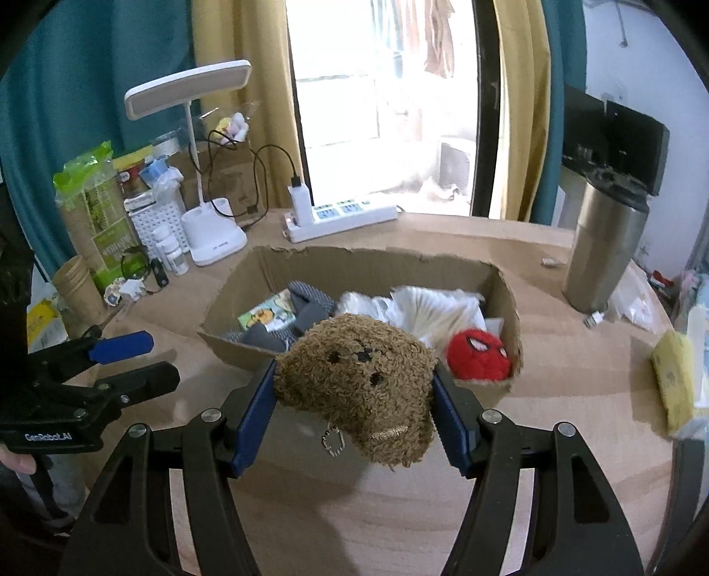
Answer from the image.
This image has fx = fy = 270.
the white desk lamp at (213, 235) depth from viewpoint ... 0.430 meters
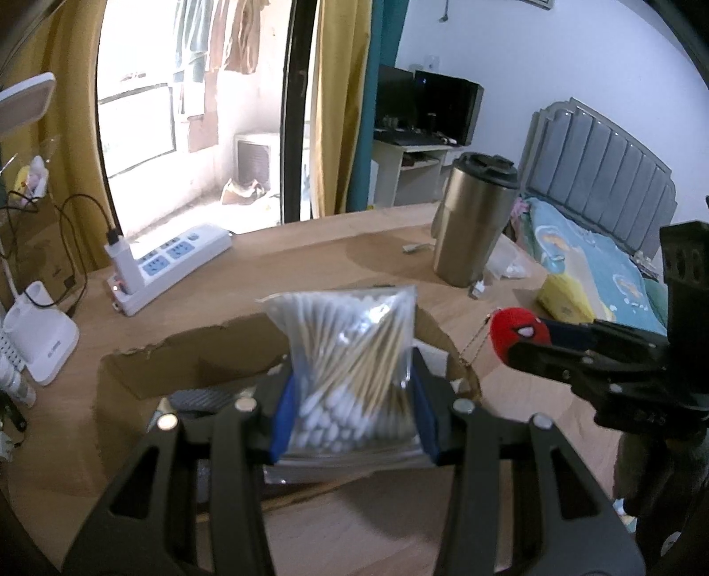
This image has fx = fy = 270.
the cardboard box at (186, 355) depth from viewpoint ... 0.174 meters
